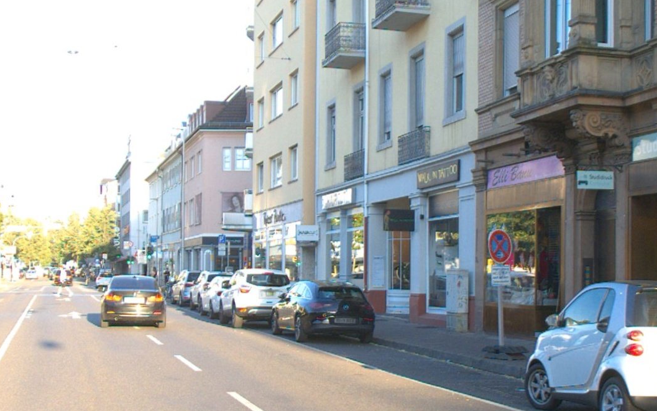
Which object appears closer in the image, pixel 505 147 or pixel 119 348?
pixel 119 348

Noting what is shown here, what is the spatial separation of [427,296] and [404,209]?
4846 mm

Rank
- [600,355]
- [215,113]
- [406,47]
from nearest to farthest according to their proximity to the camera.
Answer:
[600,355] → [406,47] → [215,113]

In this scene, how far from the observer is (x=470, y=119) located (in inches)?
1007

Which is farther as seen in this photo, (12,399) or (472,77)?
(472,77)

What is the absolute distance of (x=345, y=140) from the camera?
3671cm

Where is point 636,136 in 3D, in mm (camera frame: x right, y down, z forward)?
(5543, -1184, 18064)

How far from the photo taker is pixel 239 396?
12.9 m

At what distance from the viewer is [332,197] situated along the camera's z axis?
3753 centimetres

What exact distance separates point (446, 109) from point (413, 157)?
239 centimetres

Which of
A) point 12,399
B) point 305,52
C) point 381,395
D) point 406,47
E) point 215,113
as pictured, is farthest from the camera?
point 215,113

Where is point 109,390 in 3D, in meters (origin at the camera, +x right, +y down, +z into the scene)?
(-2.89, 2.32, 13.19)

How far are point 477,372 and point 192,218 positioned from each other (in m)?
62.5

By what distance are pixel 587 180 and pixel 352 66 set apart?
18.4 m

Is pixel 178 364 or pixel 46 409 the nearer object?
pixel 46 409

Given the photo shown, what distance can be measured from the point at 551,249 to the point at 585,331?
37.5 feet

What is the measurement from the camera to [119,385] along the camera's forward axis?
45.2 ft

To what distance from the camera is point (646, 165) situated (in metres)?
17.6

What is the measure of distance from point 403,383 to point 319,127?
2594 cm

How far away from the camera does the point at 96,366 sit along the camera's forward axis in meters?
16.5

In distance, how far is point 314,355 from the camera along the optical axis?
1973 cm

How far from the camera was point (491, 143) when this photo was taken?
78.1 feet

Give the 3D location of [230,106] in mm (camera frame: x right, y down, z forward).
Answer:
(-7174, -6902, 73825)
